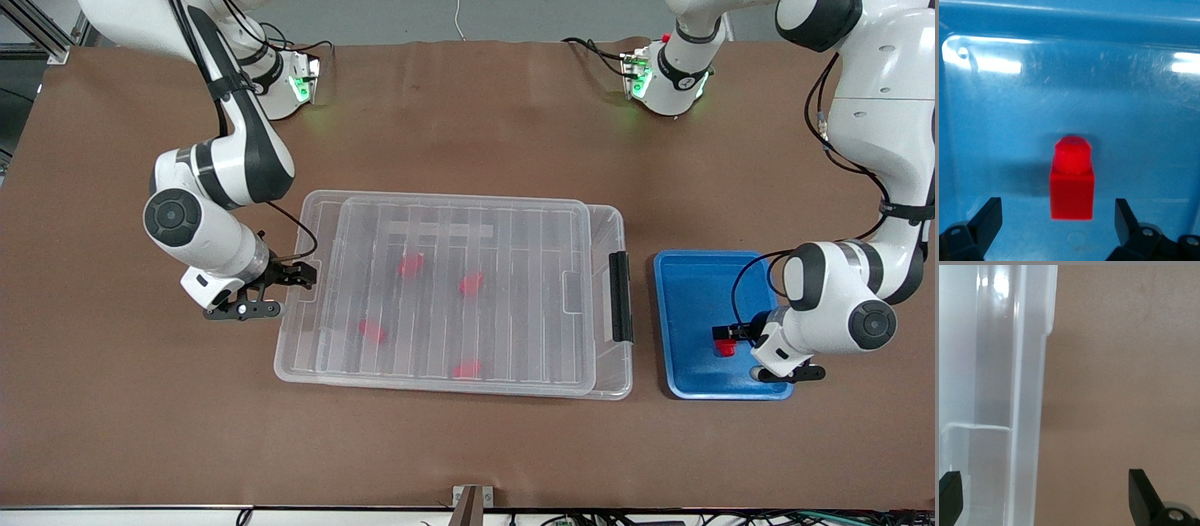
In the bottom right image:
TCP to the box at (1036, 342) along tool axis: 0.8 centimeters
